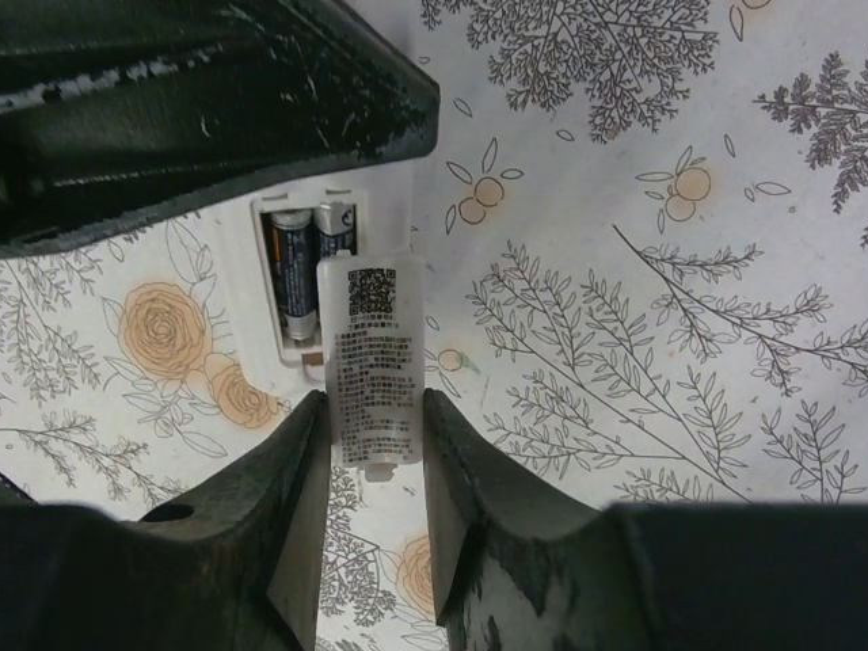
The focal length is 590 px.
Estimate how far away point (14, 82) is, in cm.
7.9
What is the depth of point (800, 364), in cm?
18.1
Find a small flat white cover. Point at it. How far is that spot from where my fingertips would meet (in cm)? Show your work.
Where the fingertips would meet: at (376, 404), depth ≈ 14.9 cm
Small flat white cover: at (376, 353), depth ≈ 14.1 cm
Ahead = object depth − fingertip depth = 14.1 − 14.9 = -0.8 cm
Right of the fingertips ≈ 0.0 cm
Down from the fingertips ≈ -1.3 cm
Total distance = √(ahead² + right² + down²) = √((-0.8)² + 0.0² + (-1.3)²) = 1.5 cm
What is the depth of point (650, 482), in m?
0.20
